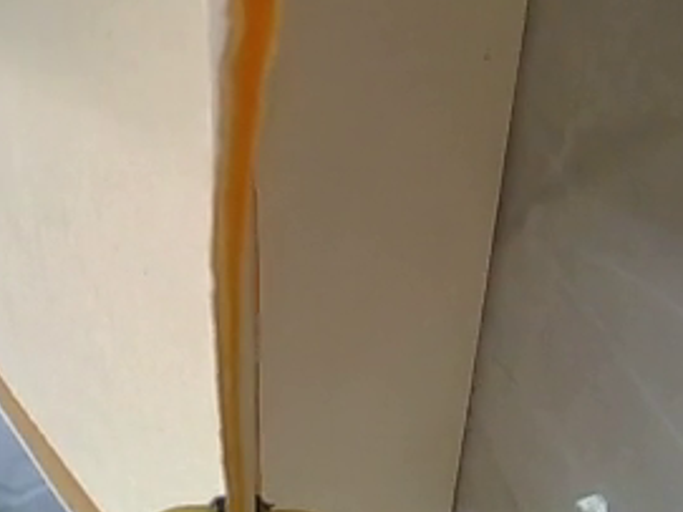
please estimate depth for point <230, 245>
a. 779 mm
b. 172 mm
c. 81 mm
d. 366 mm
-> c
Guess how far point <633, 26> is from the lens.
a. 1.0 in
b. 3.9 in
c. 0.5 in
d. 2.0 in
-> b
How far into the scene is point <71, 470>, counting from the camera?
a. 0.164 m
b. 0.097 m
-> a
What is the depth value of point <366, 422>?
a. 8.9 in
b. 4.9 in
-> b
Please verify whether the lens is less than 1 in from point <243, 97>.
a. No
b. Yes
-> a
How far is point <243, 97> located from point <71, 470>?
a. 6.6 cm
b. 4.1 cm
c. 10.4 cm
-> c
